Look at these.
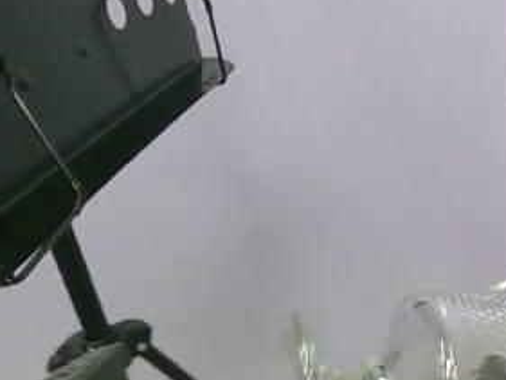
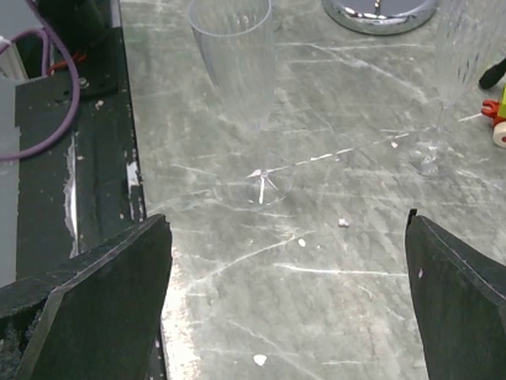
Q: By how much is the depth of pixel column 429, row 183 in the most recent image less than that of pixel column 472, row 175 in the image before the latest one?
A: 44.5 centimeters
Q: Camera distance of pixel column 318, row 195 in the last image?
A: about 46.3 centimeters
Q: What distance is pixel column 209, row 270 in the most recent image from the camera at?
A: about 43.9 centimeters
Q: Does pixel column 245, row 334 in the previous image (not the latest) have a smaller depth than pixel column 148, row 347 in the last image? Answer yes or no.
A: no
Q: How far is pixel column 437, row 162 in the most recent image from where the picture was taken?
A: about 46.5 centimeters
